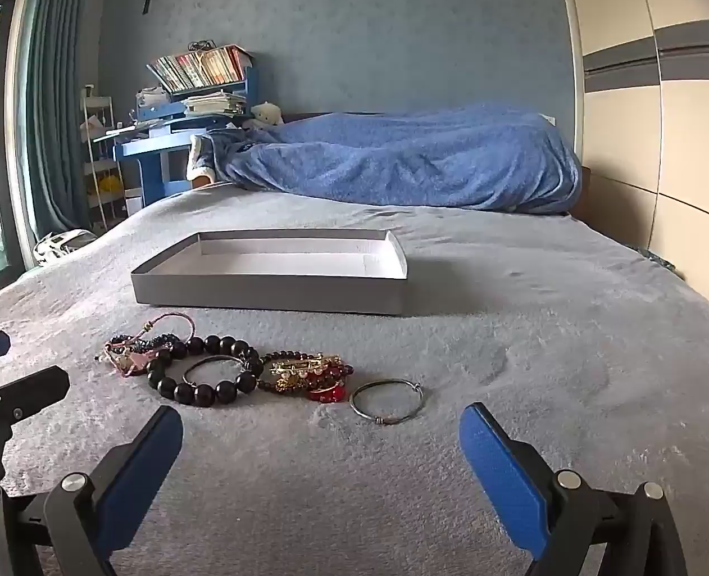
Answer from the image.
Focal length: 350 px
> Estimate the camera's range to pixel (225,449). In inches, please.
about 6.5 inches
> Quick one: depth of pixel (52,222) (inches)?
about 56.3 inches
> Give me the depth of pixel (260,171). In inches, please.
about 45.1 inches
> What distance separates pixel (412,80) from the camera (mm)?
about 1673 millimeters
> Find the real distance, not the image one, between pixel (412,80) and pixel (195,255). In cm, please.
about 173.2 centimeters
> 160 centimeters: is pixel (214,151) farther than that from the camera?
no
